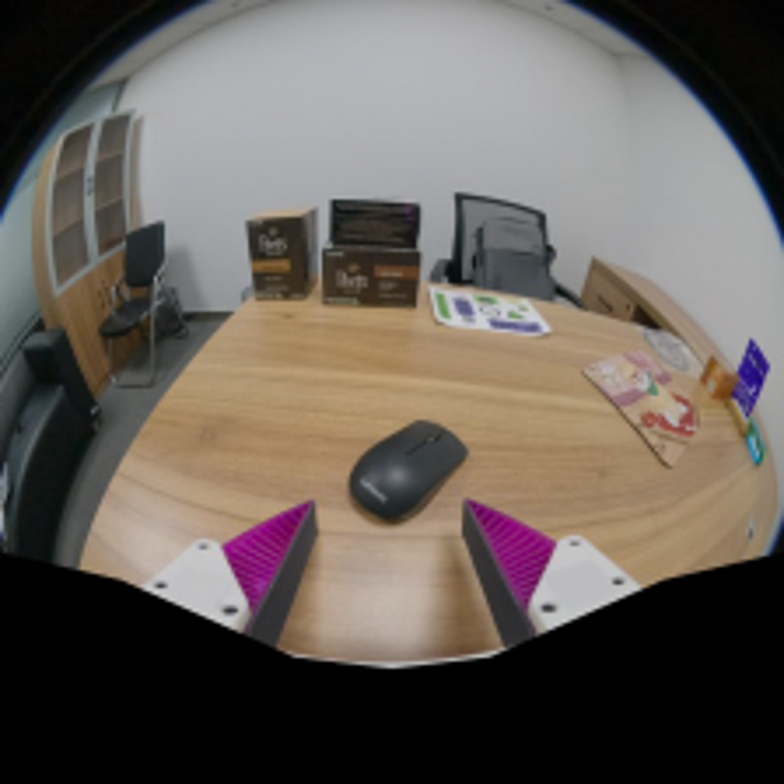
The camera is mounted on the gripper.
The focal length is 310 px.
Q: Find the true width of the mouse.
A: 60 mm
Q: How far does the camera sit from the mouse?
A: 215 mm
